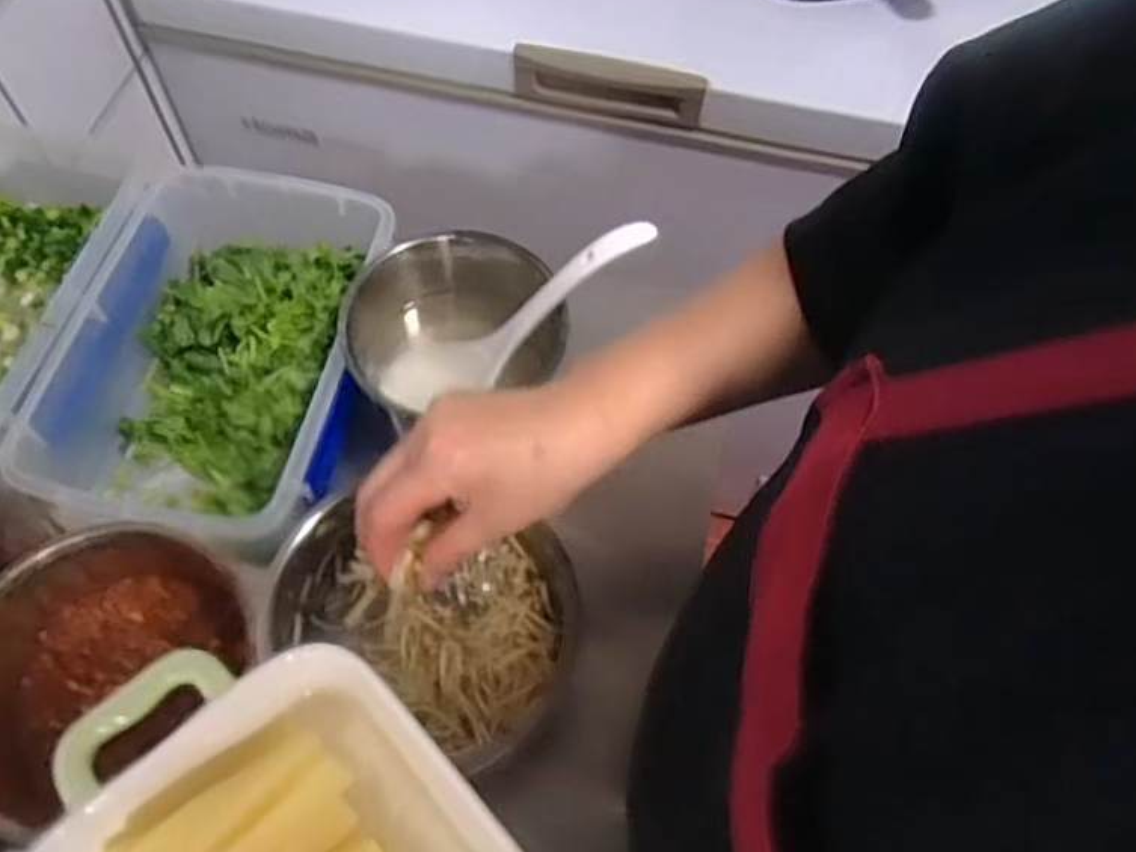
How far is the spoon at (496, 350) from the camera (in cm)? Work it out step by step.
Edge pixels: (378, 394), (658, 234)
Physical span across the line of sight ≈ 20.6 cm
Span in pixels = sqrt((658 - 378)^2 + (394 - 234)^2) = 322 px
Focal length ≈ 900 px
Depth = focal length * physical span / span in pixels = 900 * 20.6 / 322 = 57.6 cm
